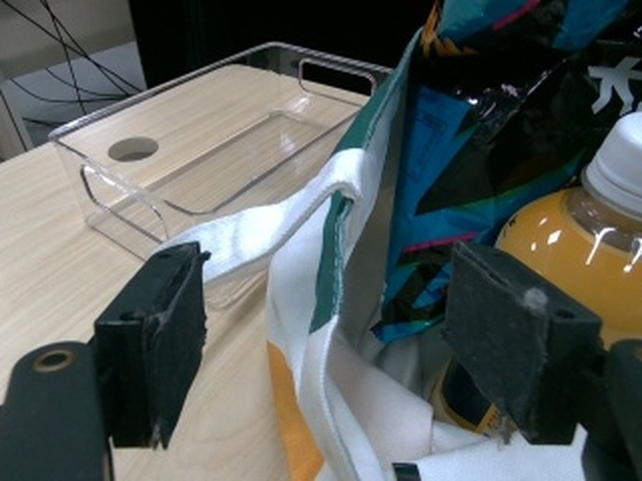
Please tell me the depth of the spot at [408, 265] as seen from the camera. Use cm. 20.1 centimetres
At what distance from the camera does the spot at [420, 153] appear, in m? 0.187 metres
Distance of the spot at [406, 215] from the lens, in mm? 196 millimetres
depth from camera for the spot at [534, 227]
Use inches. 5.6 inches
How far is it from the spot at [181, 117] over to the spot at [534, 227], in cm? 43.2 centimetres
